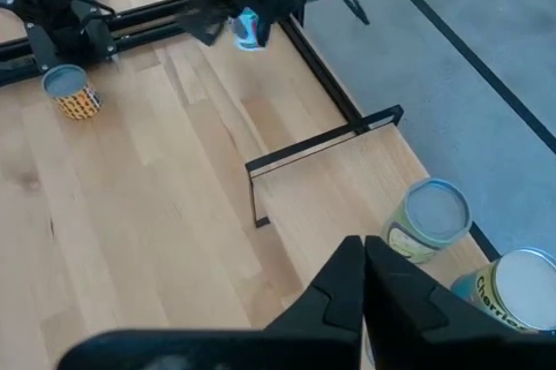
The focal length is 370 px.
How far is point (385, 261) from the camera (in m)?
0.086
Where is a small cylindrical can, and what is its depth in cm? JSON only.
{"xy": [68, 87], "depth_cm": 57.4}
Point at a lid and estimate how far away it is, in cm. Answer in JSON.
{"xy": [532, 280], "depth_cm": 30.7}
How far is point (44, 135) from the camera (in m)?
0.592
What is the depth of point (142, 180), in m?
0.574
